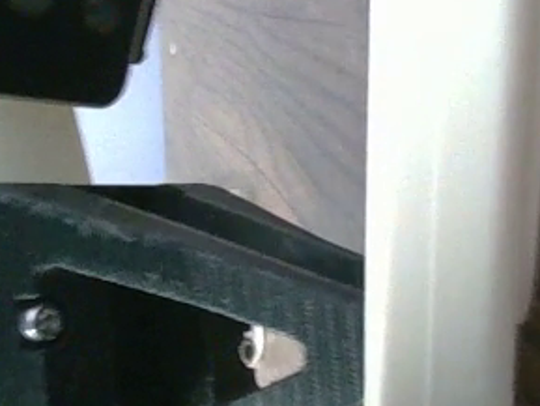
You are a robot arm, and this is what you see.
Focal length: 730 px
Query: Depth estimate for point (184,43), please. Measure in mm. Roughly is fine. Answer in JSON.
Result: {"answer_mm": 418}
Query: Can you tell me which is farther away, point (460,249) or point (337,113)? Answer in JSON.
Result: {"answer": "point (337,113)"}
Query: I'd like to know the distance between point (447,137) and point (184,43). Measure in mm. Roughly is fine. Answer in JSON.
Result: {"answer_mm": 373}
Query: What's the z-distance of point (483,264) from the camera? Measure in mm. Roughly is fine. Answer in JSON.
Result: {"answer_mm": 60}
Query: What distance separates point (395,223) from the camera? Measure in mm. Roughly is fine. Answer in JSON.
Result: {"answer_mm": 62}
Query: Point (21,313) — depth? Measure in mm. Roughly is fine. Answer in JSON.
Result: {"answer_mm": 135}
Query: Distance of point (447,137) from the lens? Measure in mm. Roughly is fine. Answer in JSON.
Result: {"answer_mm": 60}
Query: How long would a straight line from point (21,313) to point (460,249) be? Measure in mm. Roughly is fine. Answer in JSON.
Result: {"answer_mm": 96}
